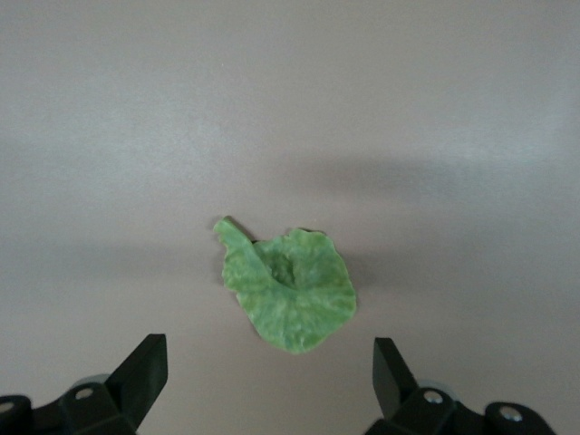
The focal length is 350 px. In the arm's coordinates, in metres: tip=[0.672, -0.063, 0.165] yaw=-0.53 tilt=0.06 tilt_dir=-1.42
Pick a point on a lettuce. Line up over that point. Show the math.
Lettuce: pixel (288, 280)
Spot straight below the gripper: (274, 265)
Offset right in the picture: about 0.012 m
Offset up in the picture: about -0.015 m
Picture right, in the arm's axes = (cos(yaw), sin(yaw)) = (cos(-0.53), sin(-0.53)) = (0.863, -0.506)
Picture up, in the arm's axes = (-sin(yaw), cos(yaw)) = (0.506, 0.863)
Move = offset right * picture right + offset up * picture up = 0.012 * (0.863, -0.506) + (-0.015) * (0.506, 0.863) = (0.003, -0.019) m
Goal = tip + move = (0.672, -0.063) + (0.003, -0.019) = (0.675, -0.082) m
Length of the move = sqrt(0.003^2 + (-0.019)^2) = 0.019 m
Lined up before moving (within 0.02 m)? 0.019 < 0.02, so yes
